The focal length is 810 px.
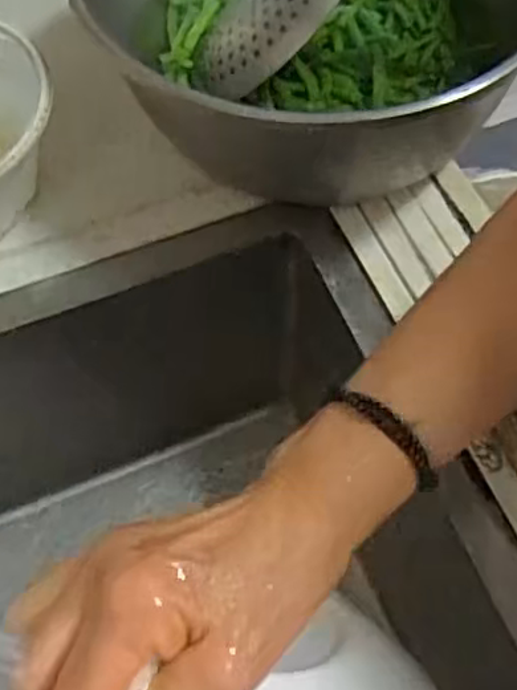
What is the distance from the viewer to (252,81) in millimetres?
472

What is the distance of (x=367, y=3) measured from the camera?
0.53 meters

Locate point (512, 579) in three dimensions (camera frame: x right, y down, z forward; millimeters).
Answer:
(123, 112, 404)

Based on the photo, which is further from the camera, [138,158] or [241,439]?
[241,439]

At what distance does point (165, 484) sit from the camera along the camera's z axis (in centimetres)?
65.4

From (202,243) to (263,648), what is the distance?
0.27m

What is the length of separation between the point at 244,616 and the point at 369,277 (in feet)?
0.81

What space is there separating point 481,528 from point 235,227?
0.23m

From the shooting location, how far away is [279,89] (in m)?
0.51

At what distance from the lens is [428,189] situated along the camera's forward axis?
0.49 m

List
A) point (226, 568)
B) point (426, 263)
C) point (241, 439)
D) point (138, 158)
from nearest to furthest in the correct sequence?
point (226, 568) → point (426, 263) → point (138, 158) → point (241, 439)

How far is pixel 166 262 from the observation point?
494 mm

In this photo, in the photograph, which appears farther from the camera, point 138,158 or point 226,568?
point 138,158

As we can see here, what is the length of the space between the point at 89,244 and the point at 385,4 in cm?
26.3

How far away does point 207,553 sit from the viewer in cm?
28.9

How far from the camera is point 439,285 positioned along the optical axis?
33.7 centimetres

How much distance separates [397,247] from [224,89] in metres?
0.14

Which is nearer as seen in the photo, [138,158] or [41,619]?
[41,619]

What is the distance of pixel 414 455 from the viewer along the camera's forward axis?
312mm

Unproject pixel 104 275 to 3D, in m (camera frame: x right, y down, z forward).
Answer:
(-0.091, -0.043, 0.488)

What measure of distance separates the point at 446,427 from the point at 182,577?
0.372 ft

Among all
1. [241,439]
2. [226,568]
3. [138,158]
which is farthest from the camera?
[241,439]

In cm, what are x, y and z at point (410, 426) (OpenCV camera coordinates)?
(5.8, 3.0, 31.2)
